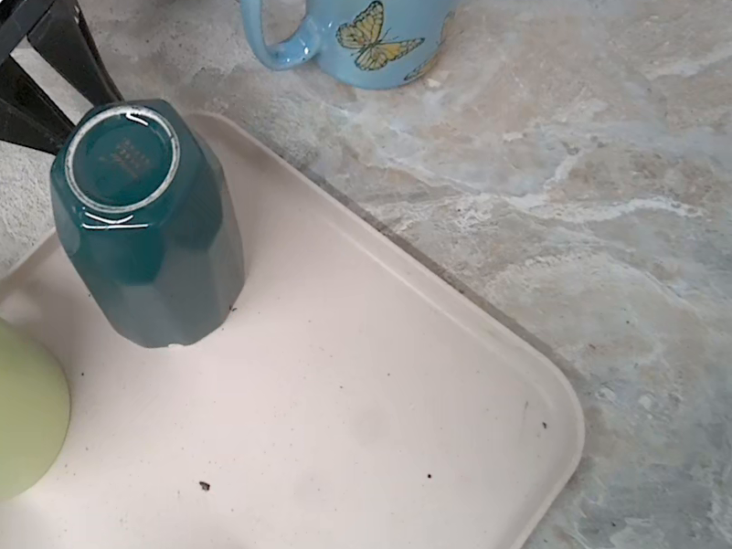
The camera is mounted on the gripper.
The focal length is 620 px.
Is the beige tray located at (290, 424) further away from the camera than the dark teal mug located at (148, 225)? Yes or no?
yes
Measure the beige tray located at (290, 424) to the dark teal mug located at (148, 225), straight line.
12.6 cm
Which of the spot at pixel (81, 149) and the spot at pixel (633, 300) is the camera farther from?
the spot at pixel (633, 300)
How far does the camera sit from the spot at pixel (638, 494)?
32.3 cm
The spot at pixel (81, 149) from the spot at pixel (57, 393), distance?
12.3 cm
